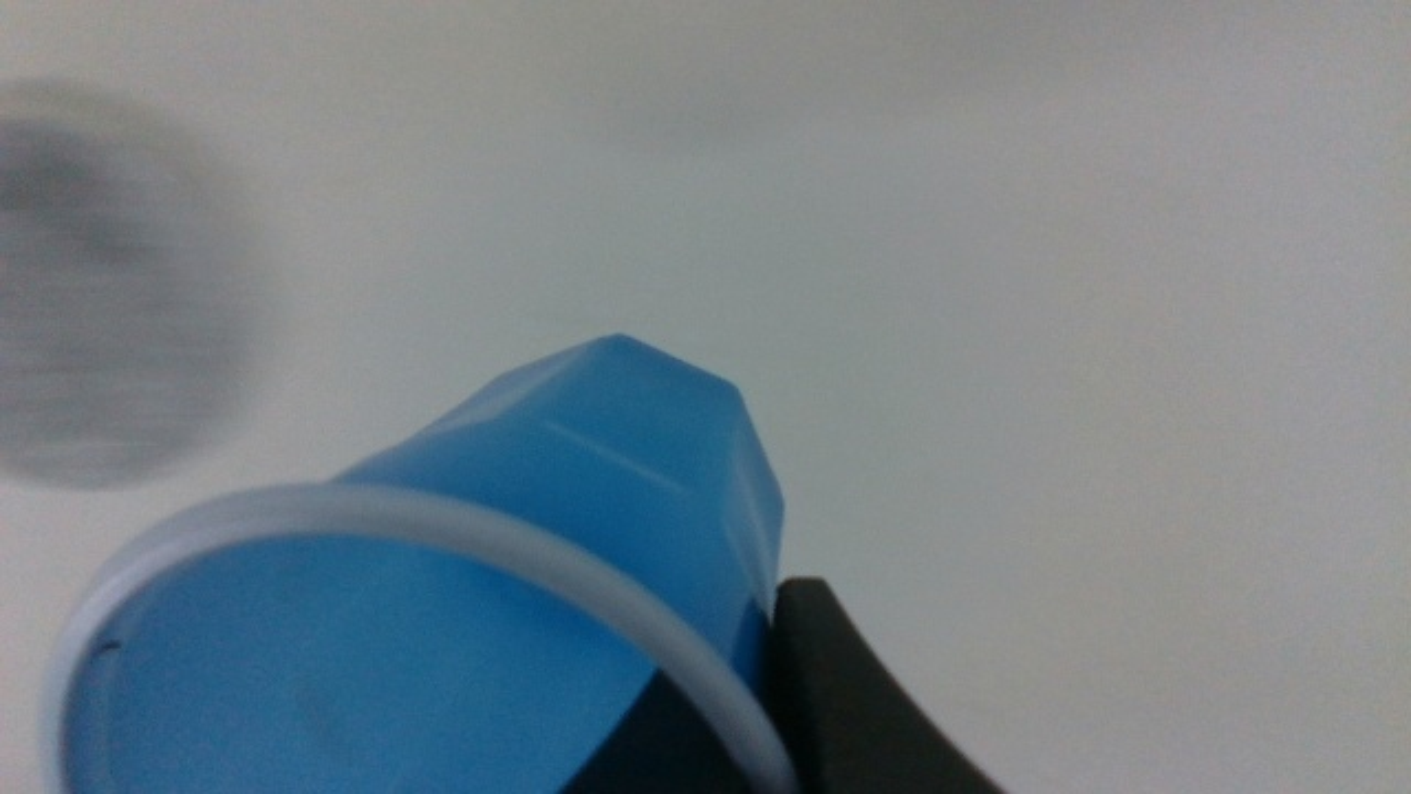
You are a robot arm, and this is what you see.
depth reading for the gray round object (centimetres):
24.2
